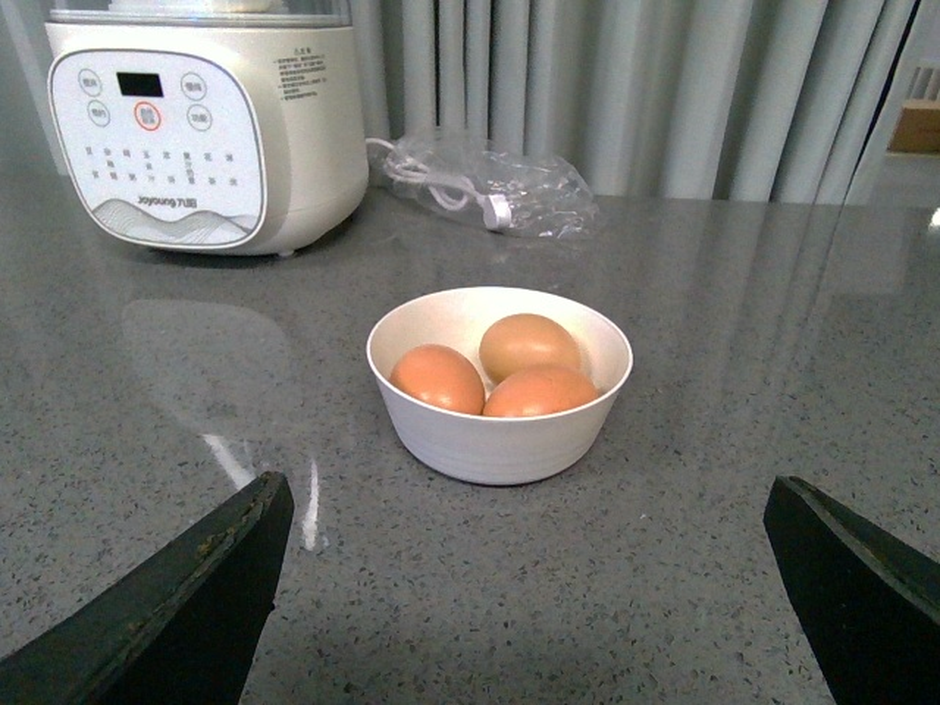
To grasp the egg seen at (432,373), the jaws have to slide left.
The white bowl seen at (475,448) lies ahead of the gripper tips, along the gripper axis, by 10.9 centimeters.
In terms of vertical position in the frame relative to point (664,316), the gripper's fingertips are further down.
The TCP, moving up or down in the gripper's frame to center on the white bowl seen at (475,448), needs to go 7.8 centimeters down.
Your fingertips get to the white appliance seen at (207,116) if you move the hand 18.6 centimeters to the left, 1.6 centimeters up and 34.2 centimeters forward.
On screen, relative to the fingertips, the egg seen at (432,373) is higher.
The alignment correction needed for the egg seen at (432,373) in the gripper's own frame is 2.5 centimeters to the left and 6.3 centimeters down.
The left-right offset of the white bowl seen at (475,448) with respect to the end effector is 0.7 centimeters to the left.
